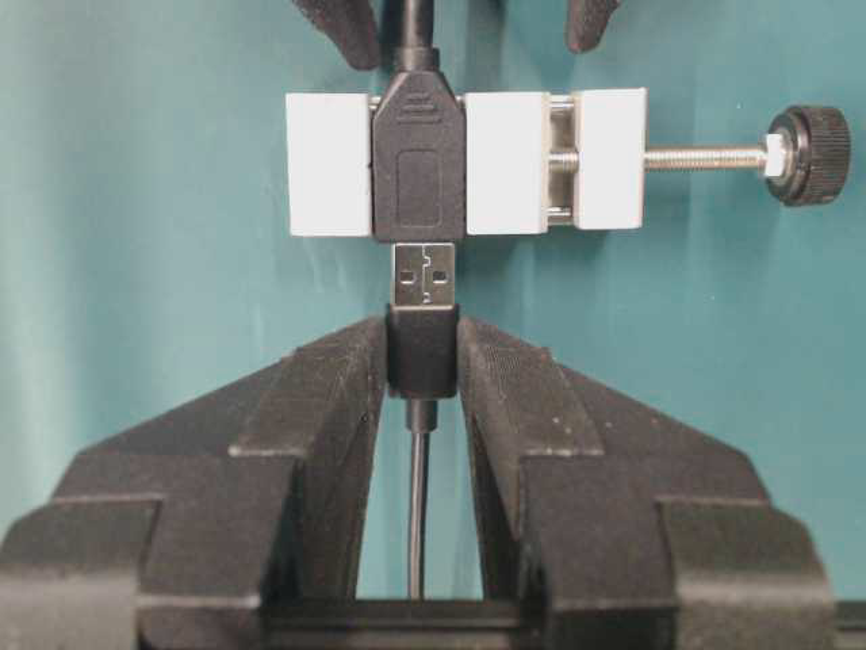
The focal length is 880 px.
<question>Next: overall length of the white clamp block located at column 329, row 125.</question>
<answer>I'd put the white clamp block located at column 329, row 125 at 2.5 centimetres.</answer>
<question>Determine the physical width of the white clamp block located at column 329, row 125.</question>
<answer>About 1.4 centimetres.</answer>
